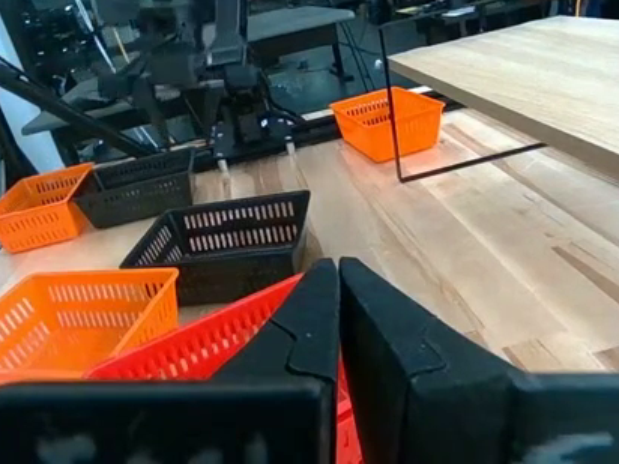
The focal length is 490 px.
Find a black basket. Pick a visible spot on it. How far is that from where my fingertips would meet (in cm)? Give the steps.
Where the fingertips would meet: at (338, 279), depth ≈ 10.9 cm
Black basket: at (141, 186), depth ≈ 63.7 cm
Ahead = object depth - fingertip depth = 63.7 - 10.9 = 52.8 cm
Right of the fingertips ≈ -20.5 cm
Down from the fingertips ≈ -3.1 cm
Total distance = √(ahead² + right² + down²) = √(52.8² + (-20.5)² + (-3.1)²) = 56.7 cm
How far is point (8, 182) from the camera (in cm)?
73.8
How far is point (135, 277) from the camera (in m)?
0.395
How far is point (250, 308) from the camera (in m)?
0.315
